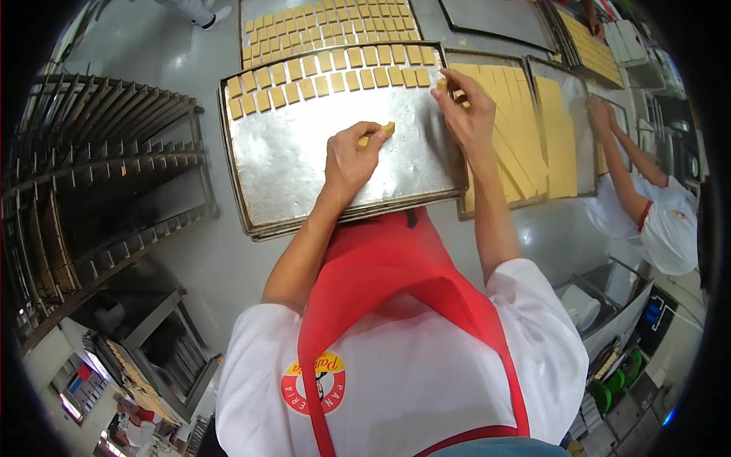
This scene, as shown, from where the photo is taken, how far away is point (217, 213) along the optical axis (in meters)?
1.194

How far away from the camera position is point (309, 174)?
16.80 inches

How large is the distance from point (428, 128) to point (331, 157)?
21.1 centimetres

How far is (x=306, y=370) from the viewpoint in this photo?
19.6 cm

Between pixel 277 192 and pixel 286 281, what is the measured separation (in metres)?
0.177

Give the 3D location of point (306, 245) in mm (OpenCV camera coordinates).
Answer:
(-76, 14, 343)

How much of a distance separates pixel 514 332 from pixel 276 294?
345 millimetres

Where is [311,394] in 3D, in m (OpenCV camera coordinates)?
(-0.042, 0.142, 0.173)

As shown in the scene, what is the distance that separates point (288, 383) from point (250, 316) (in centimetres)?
12.9

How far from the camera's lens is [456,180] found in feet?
1.413

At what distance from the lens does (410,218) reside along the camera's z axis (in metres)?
0.594

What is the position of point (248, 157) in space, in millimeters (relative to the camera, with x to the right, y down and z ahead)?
(-208, -150, 394)

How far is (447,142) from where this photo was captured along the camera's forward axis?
410 millimetres

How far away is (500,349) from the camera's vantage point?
188 millimetres

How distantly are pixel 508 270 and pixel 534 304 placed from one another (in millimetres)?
87

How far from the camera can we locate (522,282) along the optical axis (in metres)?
0.271

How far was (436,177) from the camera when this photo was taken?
0.430 m
